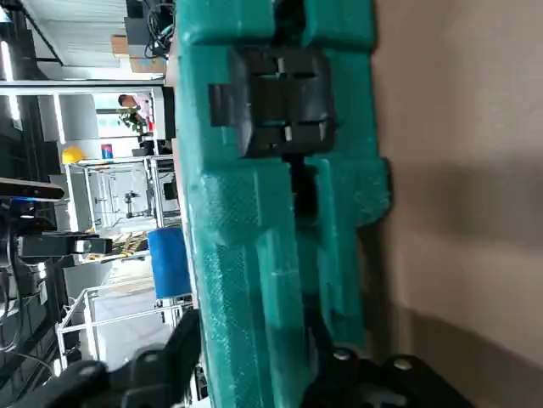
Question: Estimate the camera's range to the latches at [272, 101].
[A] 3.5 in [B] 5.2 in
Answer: [B] 5.2 in

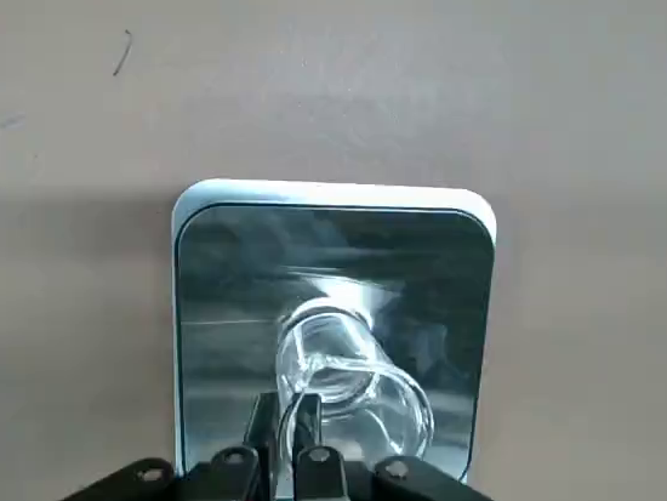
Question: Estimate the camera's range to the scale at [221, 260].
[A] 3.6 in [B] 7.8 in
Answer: [B] 7.8 in

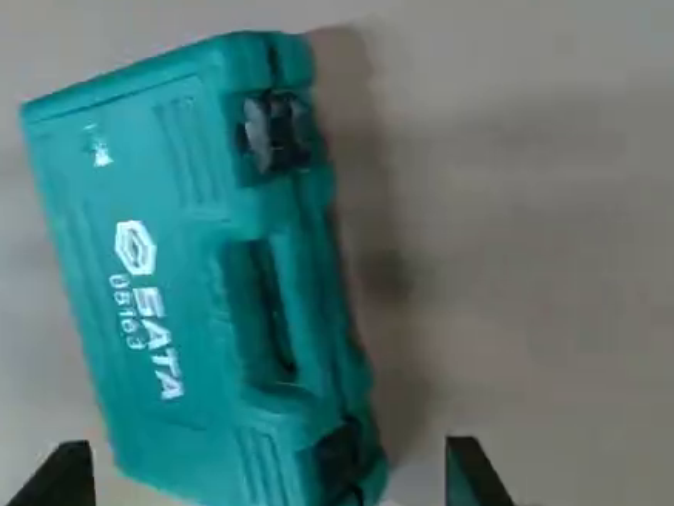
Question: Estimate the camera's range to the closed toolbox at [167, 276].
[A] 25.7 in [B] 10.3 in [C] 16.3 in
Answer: [C] 16.3 in

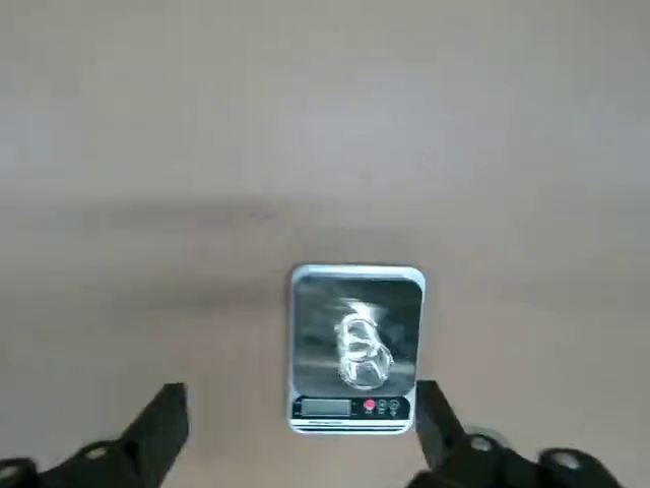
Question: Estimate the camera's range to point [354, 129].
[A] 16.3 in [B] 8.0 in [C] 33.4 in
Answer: [A] 16.3 in

